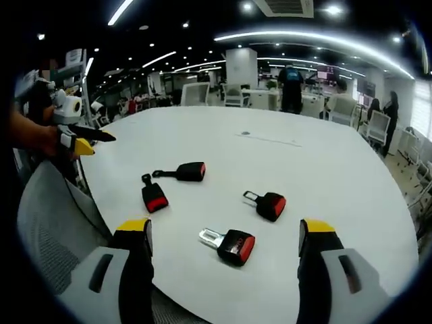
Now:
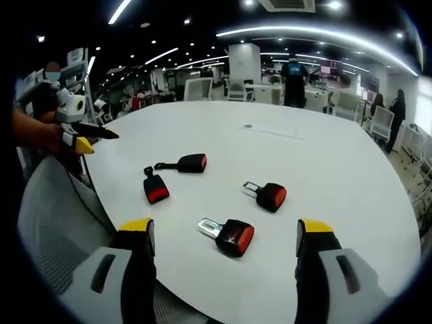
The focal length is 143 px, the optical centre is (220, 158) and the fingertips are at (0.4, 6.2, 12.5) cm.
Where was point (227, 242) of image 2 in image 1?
[229, 252]
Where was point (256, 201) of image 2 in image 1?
[256, 211]
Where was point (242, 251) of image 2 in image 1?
[244, 260]
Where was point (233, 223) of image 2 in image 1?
[234, 233]
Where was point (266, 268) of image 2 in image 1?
[267, 276]
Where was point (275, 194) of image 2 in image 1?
[275, 203]
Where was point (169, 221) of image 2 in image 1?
[168, 231]
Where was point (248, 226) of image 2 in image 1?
[249, 236]
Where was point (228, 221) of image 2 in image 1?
[229, 231]
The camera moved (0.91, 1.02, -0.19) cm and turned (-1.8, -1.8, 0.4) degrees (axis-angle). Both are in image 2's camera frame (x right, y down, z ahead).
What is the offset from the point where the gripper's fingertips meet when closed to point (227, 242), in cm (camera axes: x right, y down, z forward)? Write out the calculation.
Same point in image 1: (229, 252)
Lens distortion: too large to triangulate
Depth by eye ≈ 17.9 cm
Right of the camera ≈ 1.0 cm
Down from the camera ≈ 12.0 cm
From the fingertips = (right, down, depth) - fingertips = (1.0, 12.0, 17.9) - (0.4, 6.2, 12.5) = (0.6, 5.8, 5.4) cm
Would closing now pinch that exact spot? no
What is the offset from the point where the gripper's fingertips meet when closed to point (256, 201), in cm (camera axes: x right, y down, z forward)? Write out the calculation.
Same point in image 1: (256, 211)
Lens distortion: small
With the camera's turn undone = (256, 211) rotated by (1.8, 1.8, -0.4) degrees = (261, 206)
Parallax in x = 261 - 256 = 5 px, too small to triangulate
Depth by eye ≈ 26.4 cm
Right of the camera ≈ 7.0 cm
Down from the camera ≈ 8.4 cm
From the fingertips = (right, down, depth) - fingertips = (7.0, 8.4, 26.4) - (0.4, 6.2, 12.5) = (6.6, 2.2, 13.9) cm
Would closing now pinch that exact spot? no
